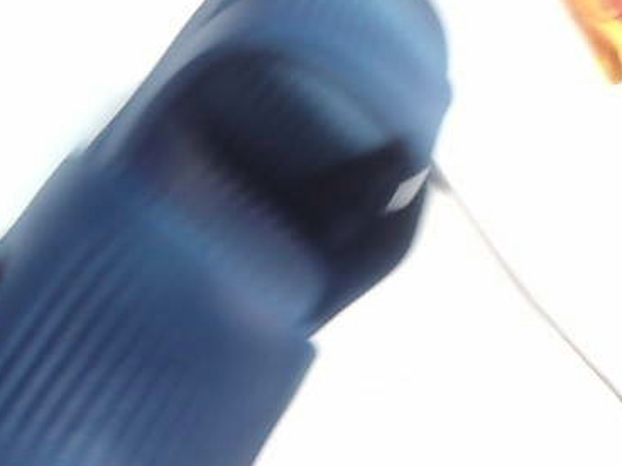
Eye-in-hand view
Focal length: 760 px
the depth at the surface at (365, 188)?

11.3 inches, roughly.

the depth at the surface at (122, 463)?

8.4 inches, roughly.

the depth at the surface at (311, 186)?

10.9 inches, roughly.

the depth at the surface at (333, 222)?

11.2 inches, roughly.

the depth at the surface at (109, 439)?

8.3 inches, roughly.

